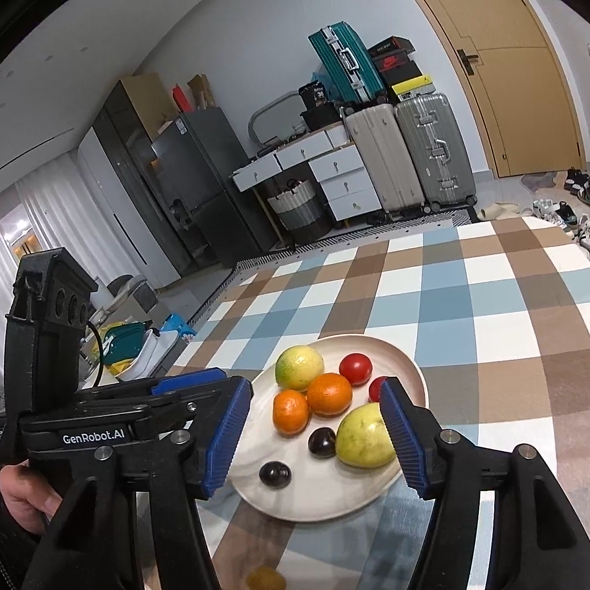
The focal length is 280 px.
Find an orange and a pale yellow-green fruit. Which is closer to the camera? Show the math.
Orange: at (330, 392), depth ≈ 23.7 cm
Pale yellow-green fruit: at (363, 439), depth ≈ 17.4 cm
Comparison: 17.4 < 23.7
Closer to the camera: pale yellow-green fruit
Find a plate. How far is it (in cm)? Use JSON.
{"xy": [325, 488], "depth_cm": 19.5}
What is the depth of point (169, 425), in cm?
12.0
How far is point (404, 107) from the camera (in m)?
1.22
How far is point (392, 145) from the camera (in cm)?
141.0
